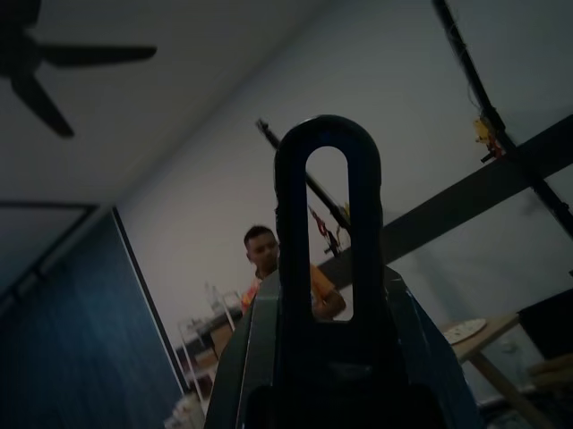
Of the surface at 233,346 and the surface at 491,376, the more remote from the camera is the surface at 491,376.
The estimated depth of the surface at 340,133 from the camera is eight centimetres.
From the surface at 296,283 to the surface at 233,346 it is two centimetres.
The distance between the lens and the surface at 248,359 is seven centimetres.
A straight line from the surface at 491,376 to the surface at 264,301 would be one hundred twenty centimetres long.
